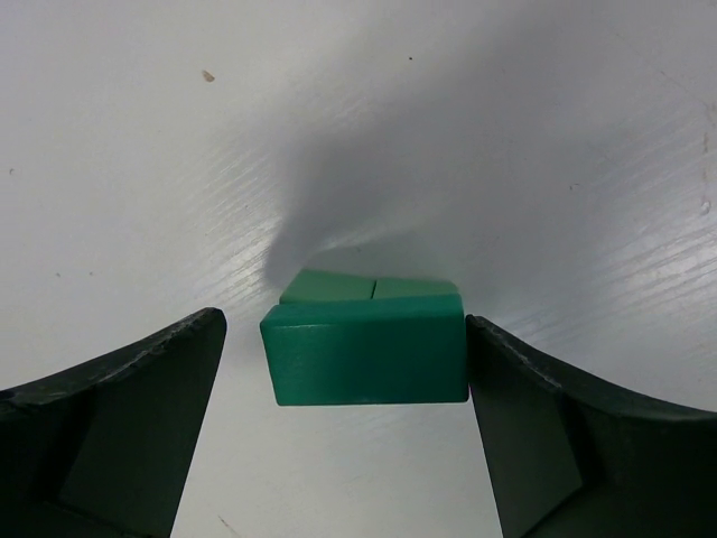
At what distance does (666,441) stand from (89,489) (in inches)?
3.58

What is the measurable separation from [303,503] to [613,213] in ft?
0.60

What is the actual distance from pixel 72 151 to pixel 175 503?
0.14 metres

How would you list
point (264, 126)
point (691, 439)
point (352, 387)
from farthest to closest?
point (264, 126)
point (352, 387)
point (691, 439)

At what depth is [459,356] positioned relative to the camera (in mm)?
124

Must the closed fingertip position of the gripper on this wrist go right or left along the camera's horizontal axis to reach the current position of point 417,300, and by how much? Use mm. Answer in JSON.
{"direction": "right", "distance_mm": 24}

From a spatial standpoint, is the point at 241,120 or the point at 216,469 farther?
the point at 216,469

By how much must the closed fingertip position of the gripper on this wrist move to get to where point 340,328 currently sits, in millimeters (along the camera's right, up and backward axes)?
(1, 1, 24)

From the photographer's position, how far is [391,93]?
0.15 m

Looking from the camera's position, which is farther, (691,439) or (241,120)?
(241,120)

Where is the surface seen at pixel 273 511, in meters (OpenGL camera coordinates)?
(-0.041, -0.116, -0.213)

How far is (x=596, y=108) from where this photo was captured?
14.0 centimetres

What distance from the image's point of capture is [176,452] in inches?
4.54

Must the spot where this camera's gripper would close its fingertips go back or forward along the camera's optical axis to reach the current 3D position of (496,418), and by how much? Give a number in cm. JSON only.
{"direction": "back", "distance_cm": 3.7}

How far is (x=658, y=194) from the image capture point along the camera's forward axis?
0.15 meters

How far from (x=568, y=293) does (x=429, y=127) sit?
0.08m

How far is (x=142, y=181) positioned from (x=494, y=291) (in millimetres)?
140

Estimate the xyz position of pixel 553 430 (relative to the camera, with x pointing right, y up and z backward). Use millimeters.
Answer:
(36, -29, -80)

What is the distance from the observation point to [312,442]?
7.75 inches

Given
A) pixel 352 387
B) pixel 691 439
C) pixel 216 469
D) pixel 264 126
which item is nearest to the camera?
pixel 691 439

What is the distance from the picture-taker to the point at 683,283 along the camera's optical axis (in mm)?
154

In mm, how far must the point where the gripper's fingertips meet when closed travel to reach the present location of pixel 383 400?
31

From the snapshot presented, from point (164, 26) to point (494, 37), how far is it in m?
0.11

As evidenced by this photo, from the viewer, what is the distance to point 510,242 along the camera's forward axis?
158 mm

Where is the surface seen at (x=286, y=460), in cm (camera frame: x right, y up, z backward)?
(-3.3, -8.6, -20.2)

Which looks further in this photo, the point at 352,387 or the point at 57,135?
the point at 57,135

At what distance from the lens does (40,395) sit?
75 mm
